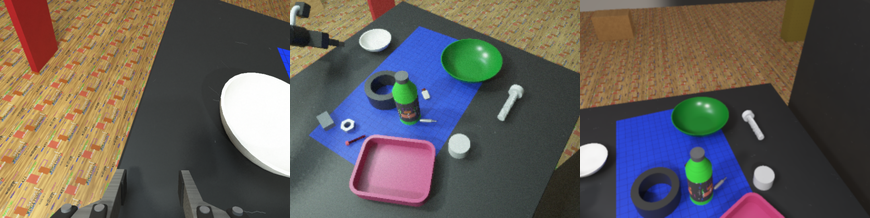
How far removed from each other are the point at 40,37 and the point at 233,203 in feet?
4.139

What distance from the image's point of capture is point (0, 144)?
3.115 ft

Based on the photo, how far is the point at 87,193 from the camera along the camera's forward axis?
887 mm

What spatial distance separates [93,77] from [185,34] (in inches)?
41.83

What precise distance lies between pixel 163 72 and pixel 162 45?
4.9 cm

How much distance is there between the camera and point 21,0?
923 mm

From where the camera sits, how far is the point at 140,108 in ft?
0.638

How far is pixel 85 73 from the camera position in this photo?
128.2cm

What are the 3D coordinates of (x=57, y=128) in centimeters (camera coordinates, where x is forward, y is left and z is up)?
(103.8, 44.1, -10.0)

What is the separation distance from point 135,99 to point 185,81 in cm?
100.6

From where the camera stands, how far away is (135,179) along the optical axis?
15.5cm

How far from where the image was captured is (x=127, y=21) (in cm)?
168.1

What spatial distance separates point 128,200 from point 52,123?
1.015 meters

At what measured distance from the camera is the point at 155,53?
4.931 feet

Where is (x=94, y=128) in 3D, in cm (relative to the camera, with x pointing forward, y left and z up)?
(107.2, 26.3, -10.1)

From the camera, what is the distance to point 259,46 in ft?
0.962

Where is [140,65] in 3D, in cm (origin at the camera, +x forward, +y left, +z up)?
(140.4, 2.9, 30.6)
